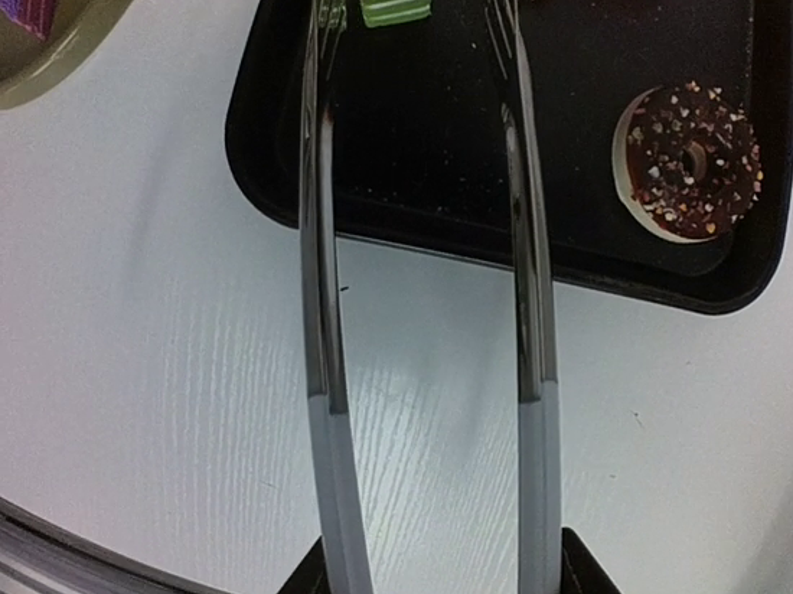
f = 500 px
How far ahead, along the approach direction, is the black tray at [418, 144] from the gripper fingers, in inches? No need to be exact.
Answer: 6 inches ahead.
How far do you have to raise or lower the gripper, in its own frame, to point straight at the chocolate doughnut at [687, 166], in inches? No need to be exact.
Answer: The gripper should go 2 inches up.
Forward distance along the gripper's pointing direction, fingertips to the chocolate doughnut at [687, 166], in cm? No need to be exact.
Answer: Estimated 13 centimeters.
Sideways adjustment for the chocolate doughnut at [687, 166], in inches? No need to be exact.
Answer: It comes to 4 inches right.
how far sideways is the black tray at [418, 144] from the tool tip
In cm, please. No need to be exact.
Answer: Roughly 1 centimeter left.
